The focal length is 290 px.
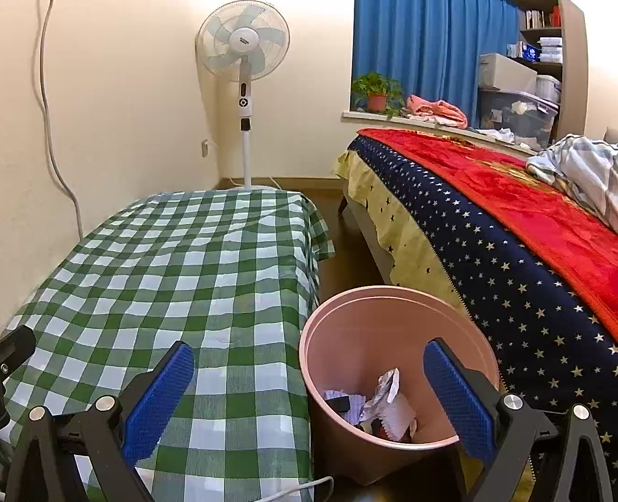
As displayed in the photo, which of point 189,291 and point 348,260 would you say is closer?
point 189,291

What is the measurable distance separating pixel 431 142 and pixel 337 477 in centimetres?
99.7

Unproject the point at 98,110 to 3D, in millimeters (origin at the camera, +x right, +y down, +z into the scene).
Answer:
(-486, -336, 466)

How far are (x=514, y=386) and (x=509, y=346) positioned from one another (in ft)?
0.164

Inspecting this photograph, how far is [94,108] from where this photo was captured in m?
0.448

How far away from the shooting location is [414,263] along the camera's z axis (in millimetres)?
523

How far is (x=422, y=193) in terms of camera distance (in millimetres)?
511

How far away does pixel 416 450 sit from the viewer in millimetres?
194

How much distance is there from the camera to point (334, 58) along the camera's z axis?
135.5 centimetres

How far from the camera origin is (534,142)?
1.625 m

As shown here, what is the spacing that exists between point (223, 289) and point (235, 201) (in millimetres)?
321

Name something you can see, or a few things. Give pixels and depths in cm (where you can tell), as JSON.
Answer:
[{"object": "fan", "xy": [243, 50], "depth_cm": 102.8}, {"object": "bed", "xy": [516, 249], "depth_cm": 28.1}, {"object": "pink bin", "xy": [400, 305], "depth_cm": 40.1}, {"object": "tabletop", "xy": [196, 277], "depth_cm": 39.4}, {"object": "potted plant", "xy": [377, 92], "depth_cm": 163.7}, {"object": "cable", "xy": [47, 115]}]

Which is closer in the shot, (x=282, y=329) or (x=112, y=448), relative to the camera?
(x=112, y=448)

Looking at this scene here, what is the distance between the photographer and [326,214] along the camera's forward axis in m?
1.454

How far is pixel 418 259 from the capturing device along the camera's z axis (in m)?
0.506

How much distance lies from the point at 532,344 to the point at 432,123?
168.0cm

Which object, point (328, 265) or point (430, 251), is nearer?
point (430, 251)

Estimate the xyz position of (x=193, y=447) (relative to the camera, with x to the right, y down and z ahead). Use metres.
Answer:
(-0.095, 0.160, 0.179)
